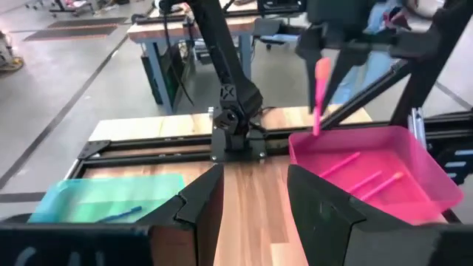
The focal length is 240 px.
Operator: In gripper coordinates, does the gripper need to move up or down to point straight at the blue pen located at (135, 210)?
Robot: You'd move down.
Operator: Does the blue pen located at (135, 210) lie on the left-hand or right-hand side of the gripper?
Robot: Left, as far as I can tell.
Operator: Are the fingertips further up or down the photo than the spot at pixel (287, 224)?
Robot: The fingertips are further up in the photo.
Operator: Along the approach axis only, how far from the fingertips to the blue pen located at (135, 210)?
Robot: It's 11.5 inches.
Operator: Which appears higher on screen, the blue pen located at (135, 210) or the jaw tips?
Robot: The jaw tips are higher in the picture.
